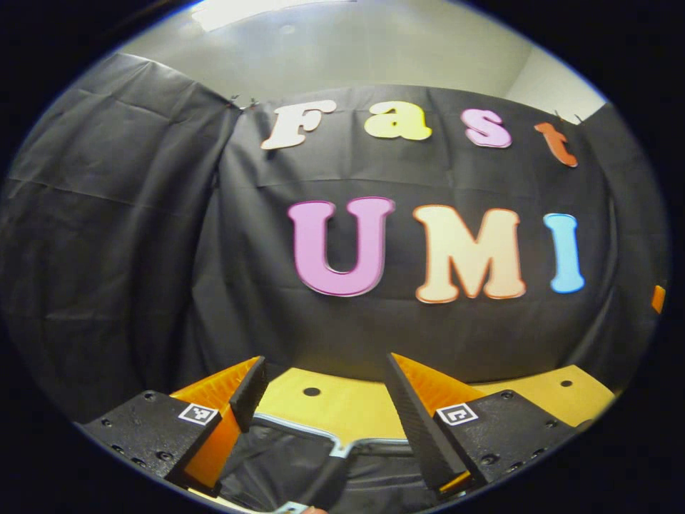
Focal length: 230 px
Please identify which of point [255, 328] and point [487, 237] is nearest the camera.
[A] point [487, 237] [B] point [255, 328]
A

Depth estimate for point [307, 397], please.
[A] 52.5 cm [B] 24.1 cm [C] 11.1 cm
A

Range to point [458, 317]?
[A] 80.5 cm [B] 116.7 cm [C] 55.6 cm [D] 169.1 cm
C

